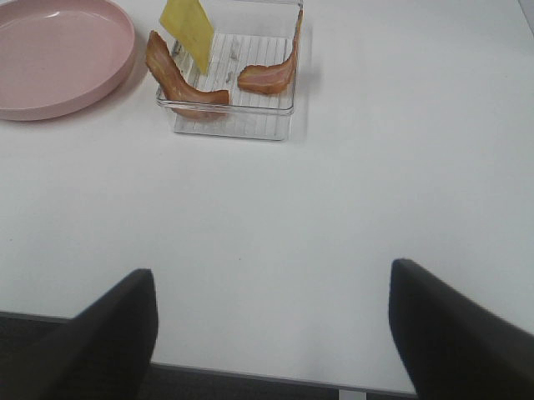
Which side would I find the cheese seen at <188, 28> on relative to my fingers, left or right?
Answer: left
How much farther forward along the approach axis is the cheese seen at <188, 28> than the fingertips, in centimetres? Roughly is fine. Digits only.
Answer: 38
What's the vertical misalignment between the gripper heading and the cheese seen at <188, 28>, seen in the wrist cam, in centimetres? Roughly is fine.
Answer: up by 7
